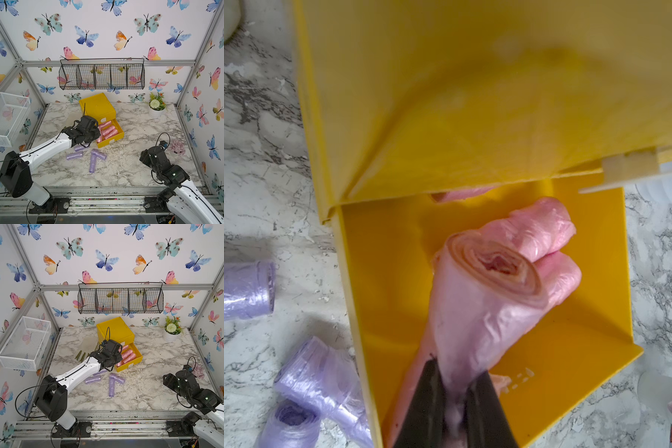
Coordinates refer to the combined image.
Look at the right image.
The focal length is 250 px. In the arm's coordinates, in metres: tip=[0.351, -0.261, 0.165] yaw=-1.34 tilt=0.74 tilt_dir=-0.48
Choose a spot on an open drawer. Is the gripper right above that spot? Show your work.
Open drawer: pixel (580, 330)
Where the gripper would land: (363, 298)
Error right in the image ~ 0.140 m
Error up in the image ~ -0.017 m
Image right, in the arm's axes = (cos(yaw), sin(yaw)) = (cos(-1.34), sin(-1.34)) = (0.229, -0.973)
Image up, in the arm's axes = (-sin(yaw), cos(yaw)) = (0.973, 0.229)
Move = error right * image right + error up * image up = 0.140 * (0.229, -0.973) + (-0.017) * (0.973, 0.229) = (0.016, -0.140) m
Goal = tip + move = (0.351, -0.261) + (0.016, -0.140) = (0.367, -0.401) m
Length of the move = sqrt(0.016**2 + (-0.140)**2) = 0.141 m
Lined up (within 0.02 m)? 0.141 >= 0.02, so no
